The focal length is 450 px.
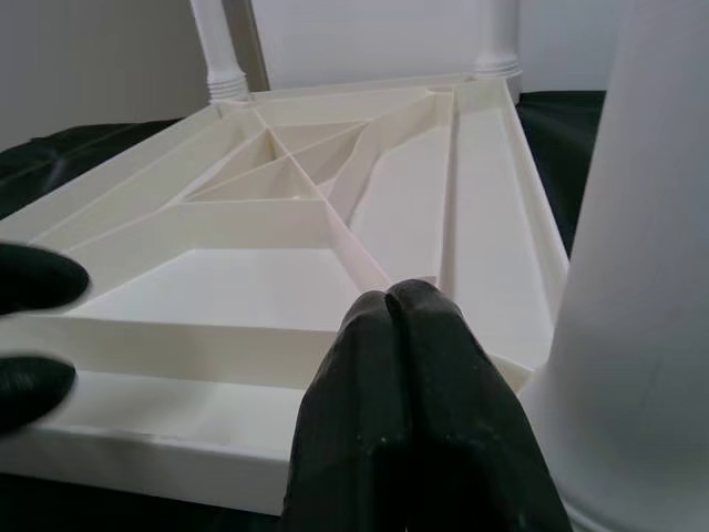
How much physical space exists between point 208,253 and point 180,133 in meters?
0.175

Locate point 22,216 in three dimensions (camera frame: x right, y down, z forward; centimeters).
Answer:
(-17.7, -2.3, 23.9)

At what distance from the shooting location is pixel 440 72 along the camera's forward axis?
0.431 metres

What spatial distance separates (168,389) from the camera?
0.533 feet

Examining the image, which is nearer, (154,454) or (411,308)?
(411,308)

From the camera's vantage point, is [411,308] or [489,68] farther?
[489,68]

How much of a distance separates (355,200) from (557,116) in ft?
0.779

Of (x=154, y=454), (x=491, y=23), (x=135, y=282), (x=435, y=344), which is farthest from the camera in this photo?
(x=491, y=23)

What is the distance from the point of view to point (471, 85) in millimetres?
426

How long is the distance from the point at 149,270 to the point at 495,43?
0.360 m

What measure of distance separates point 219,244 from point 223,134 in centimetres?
20.8

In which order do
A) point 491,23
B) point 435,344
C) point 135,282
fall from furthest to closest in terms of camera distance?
point 491,23 > point 135,282 > point 435,344

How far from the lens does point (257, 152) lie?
39.7 centimetres

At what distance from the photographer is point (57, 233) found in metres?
0.242

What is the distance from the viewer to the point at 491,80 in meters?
0.422

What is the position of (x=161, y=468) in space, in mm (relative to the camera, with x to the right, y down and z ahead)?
(-55, 59, 126)

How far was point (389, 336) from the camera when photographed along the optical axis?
7.0 centimetres

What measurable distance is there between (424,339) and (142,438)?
3.77 inches

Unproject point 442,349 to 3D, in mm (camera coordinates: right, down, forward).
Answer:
(13, 13, 65)

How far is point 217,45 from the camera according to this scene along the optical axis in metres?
0.500

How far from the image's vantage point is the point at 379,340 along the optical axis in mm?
69

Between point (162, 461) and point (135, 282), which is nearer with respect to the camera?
point (162, 461)
